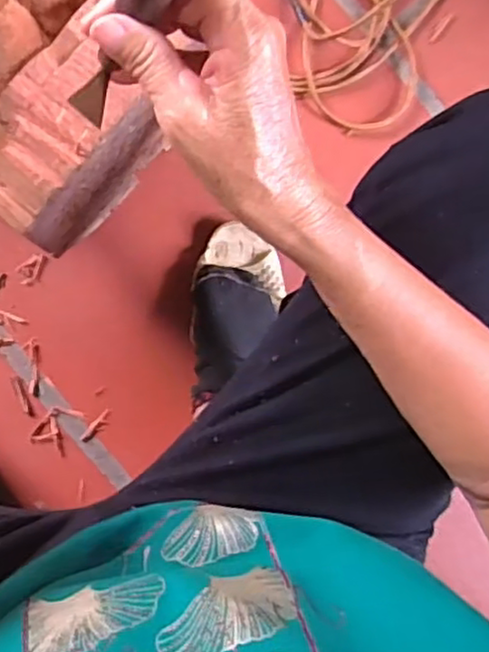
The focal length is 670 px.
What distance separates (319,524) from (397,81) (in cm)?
52.5

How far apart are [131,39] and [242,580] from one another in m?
0.255

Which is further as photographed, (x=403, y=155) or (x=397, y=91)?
(x=397, y=91)

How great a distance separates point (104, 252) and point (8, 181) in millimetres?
293

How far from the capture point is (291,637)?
291 mm

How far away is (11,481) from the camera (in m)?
0.667

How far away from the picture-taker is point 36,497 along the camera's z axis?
670 mm

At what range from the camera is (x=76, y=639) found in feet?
1.020

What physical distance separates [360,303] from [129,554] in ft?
0.637

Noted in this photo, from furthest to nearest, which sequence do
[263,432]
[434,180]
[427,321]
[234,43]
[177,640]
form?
[263,432] > [434,180] > [427,321] > [177,640] > [234,43]

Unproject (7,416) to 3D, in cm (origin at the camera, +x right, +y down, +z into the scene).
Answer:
(-23.7, 9.0, 66.3)

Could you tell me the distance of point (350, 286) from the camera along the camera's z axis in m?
0.329

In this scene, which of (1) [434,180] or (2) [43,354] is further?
(2) [43,354]

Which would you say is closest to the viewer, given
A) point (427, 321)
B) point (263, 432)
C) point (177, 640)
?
point (177, 640)

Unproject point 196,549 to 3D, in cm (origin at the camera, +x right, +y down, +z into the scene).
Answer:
(-2.7, 12.0, 37.4)

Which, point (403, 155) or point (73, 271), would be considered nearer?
point (403, 155)

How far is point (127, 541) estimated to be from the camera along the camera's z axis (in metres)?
0.394

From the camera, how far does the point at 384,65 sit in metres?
0.733

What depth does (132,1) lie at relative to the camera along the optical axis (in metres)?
0.270

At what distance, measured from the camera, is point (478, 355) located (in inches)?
13.82

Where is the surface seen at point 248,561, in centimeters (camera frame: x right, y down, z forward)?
(0.1, 12.2, 36.4)

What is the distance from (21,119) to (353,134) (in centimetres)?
41.9

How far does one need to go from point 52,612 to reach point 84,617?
0.074 ft
